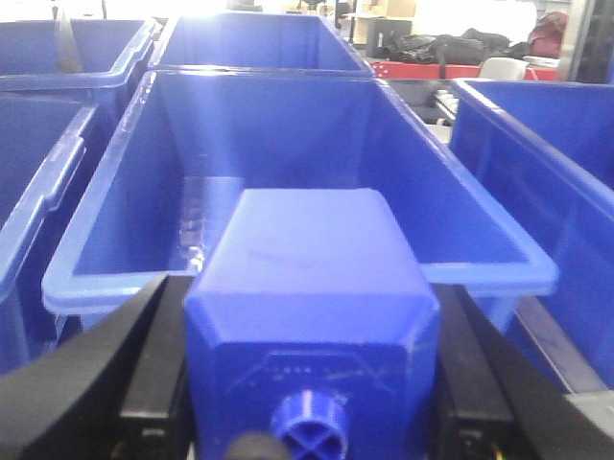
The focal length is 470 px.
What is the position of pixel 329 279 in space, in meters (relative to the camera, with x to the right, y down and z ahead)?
(0.006, 0.012, 0.083)

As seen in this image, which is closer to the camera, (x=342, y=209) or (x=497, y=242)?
(x=342, y=209)

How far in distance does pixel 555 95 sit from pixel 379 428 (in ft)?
2.703

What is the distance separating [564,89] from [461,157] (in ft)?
0.710

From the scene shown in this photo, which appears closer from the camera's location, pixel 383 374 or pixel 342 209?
pixel 383 374

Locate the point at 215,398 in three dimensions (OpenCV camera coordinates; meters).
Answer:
(-0.013, 0.031, 0.077)

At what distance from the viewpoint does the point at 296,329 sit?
0.239ft

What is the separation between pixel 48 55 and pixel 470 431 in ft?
3.355

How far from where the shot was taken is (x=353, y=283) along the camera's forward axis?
81 millimetres

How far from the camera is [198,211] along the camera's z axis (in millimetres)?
677

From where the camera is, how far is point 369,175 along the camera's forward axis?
0.717 metres

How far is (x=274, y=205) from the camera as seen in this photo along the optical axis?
112 mm

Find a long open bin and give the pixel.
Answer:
[480, 258]

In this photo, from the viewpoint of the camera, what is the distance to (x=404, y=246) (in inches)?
3.74

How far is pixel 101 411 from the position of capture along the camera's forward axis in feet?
0.238

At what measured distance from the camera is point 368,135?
72.0cm

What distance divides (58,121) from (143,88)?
108 millimetres
